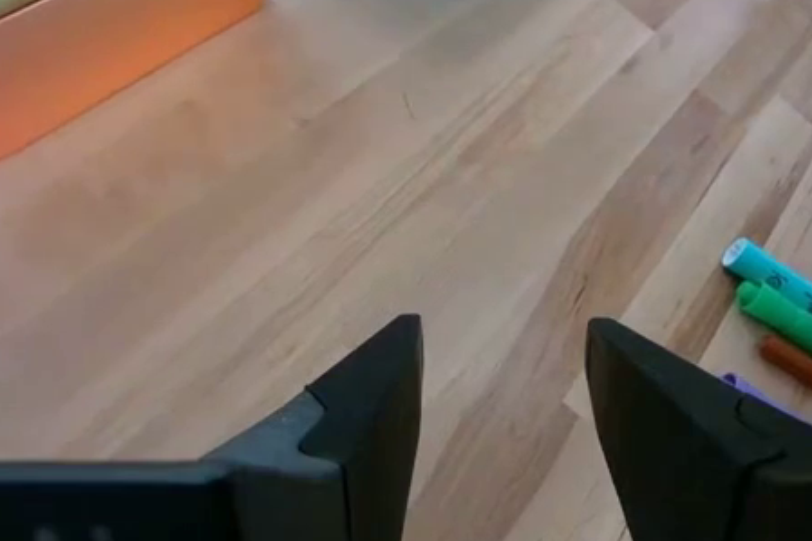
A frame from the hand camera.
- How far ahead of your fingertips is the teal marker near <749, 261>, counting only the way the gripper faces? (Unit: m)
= 0.193
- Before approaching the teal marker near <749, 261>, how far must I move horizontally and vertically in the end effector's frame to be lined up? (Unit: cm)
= right: 14.3 / down: 5.8
